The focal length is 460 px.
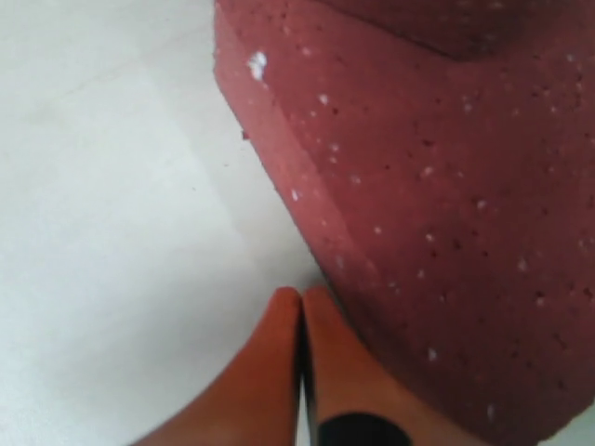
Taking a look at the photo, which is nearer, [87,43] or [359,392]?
[359,392]

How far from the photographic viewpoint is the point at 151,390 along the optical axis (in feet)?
0.428

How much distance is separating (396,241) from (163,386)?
8.2cm

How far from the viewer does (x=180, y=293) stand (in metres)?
0.135

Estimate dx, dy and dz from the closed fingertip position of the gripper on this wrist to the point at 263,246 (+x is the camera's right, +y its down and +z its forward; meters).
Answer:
(-0.012, -0.018, 0.021)

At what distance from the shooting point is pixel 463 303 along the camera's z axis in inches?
3.76

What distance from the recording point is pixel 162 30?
0.144 m

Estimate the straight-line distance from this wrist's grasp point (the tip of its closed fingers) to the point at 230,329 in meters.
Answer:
0.027

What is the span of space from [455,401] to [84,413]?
3.86 inches

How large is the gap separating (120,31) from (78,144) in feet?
0.123

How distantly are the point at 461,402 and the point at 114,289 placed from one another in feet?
0.312

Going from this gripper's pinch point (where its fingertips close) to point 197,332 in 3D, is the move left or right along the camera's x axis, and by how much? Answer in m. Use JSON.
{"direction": "left", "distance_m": 0.031}

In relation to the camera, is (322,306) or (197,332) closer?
(322,306)

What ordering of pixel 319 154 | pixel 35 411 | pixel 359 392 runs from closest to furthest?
pixel 359 392, pixel 319 154, pixel 35 411

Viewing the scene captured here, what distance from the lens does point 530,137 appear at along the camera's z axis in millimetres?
103

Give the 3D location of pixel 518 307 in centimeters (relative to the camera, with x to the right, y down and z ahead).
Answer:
(4.7, 2.2, 9.7)

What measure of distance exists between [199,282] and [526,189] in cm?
9.1

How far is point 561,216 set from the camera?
10.2 centimetres

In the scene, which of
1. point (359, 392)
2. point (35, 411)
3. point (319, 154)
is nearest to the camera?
point (359, 392)

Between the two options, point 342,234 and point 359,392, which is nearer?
point 359,392

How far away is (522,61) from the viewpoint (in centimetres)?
10.4

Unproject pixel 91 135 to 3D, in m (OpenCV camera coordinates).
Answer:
(-0.061, -0.020, 0.137)

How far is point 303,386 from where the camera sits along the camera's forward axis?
107 millimetres

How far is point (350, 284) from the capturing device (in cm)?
11.2

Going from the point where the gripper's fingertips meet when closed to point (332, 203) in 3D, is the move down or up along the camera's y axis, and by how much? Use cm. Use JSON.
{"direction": "up", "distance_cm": 3.2}

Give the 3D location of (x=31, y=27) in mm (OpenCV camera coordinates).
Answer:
(-79, -52, 138)
